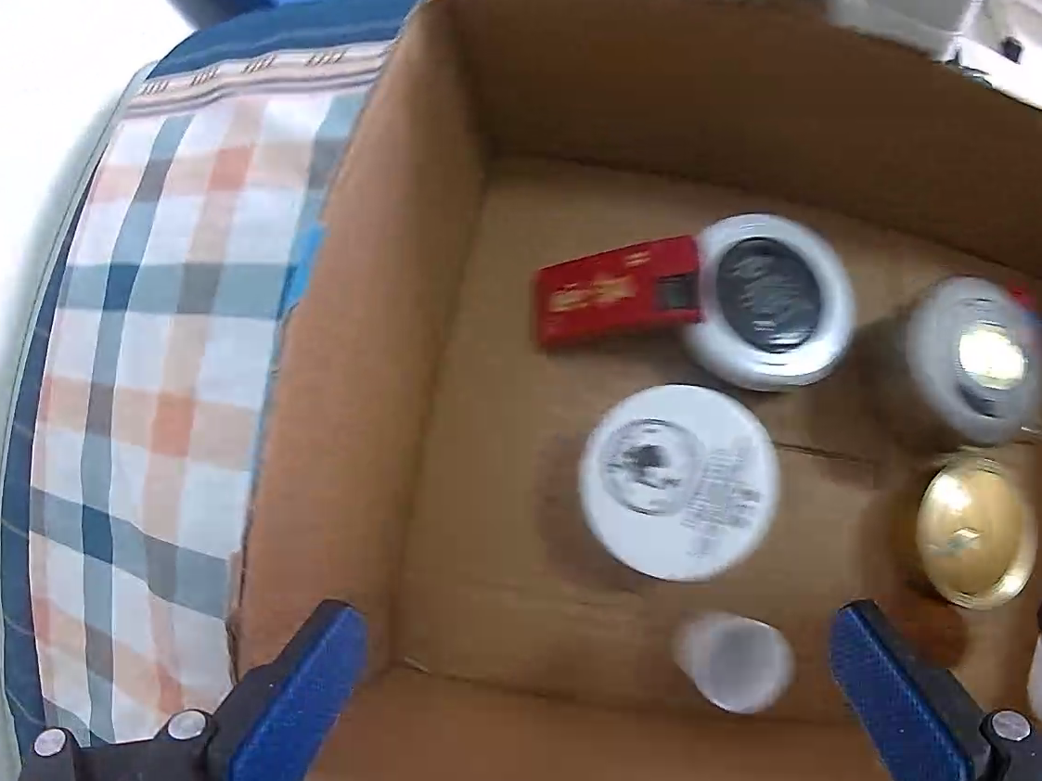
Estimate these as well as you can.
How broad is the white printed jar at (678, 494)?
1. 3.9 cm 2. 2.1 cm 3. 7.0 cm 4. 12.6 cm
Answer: 3
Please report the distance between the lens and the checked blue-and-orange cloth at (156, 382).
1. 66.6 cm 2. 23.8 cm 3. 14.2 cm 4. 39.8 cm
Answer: 2
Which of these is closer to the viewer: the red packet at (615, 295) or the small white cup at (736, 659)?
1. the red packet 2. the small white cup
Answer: 2
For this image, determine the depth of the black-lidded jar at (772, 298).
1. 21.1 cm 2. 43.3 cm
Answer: 1
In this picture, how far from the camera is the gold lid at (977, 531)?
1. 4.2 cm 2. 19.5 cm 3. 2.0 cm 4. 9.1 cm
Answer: 2
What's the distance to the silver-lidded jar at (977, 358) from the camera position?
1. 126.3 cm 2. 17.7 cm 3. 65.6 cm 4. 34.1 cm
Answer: 2
